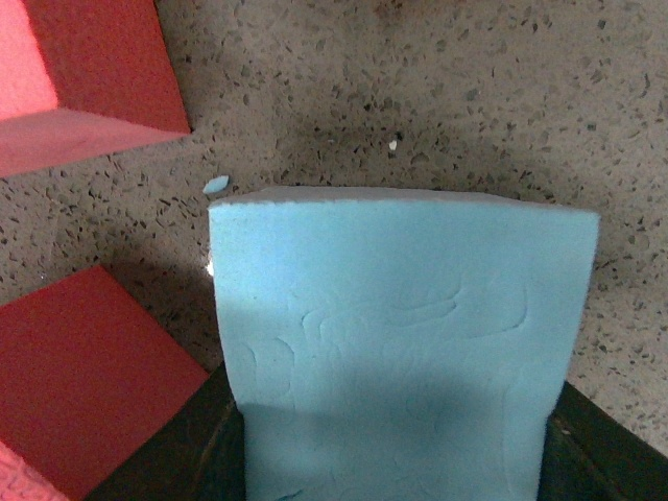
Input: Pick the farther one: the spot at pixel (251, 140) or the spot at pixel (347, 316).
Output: the spot at pixel (251, 140)
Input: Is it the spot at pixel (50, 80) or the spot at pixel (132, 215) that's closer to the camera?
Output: the spot at pixel (50, 80)
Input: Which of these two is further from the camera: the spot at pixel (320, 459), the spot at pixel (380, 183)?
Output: the spot at pixel (380, 183)
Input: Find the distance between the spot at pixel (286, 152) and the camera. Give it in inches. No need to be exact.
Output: ~5 inches
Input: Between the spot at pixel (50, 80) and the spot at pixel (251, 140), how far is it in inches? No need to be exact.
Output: ~2 inches
